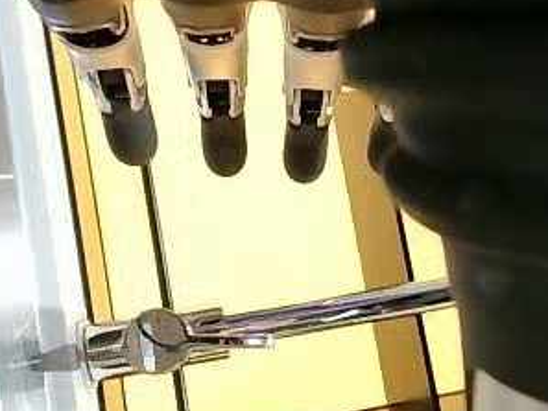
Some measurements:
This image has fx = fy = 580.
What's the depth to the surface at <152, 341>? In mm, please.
Depth: 401mm.

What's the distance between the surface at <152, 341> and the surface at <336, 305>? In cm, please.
It's about 14.5cm.

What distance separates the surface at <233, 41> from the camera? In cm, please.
Around 16.0cm.

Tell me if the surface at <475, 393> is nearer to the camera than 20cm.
Yes

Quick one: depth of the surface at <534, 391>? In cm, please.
6.1cm.

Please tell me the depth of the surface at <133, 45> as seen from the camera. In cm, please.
It's about 15.1cm away.

